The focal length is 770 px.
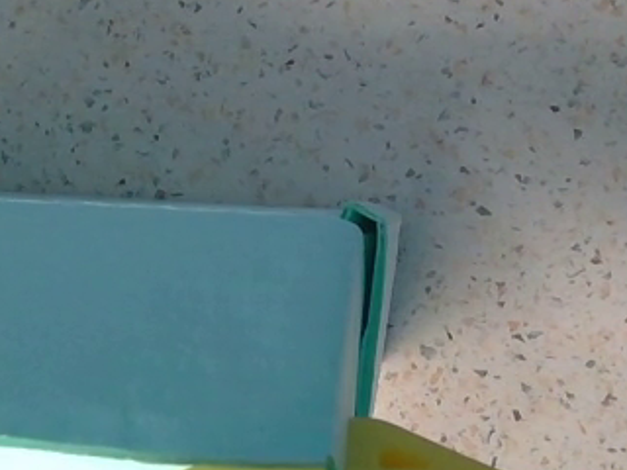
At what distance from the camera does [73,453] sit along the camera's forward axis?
81mm

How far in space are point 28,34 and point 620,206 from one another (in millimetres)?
169

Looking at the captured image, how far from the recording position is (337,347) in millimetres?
85

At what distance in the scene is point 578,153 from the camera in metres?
0.195

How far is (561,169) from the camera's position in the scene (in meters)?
0.196

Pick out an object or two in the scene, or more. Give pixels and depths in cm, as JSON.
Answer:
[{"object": "paper box", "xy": [34, 324], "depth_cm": 8.7}]

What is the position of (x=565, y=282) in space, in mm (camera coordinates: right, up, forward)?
(64, -12, 196)

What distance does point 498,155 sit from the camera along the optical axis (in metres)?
0.198

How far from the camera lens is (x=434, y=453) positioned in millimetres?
82

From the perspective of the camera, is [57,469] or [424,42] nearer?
[57,469]

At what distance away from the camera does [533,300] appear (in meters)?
0.198

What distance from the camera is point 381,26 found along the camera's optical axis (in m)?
0.202

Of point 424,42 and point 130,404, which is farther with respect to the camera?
point 424,42

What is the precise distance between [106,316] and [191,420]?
0.052 feet

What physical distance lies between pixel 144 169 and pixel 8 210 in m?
0.120

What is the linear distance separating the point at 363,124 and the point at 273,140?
25 mm

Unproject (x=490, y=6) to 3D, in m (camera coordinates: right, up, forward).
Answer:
(0.047, 0.060, 0.197)
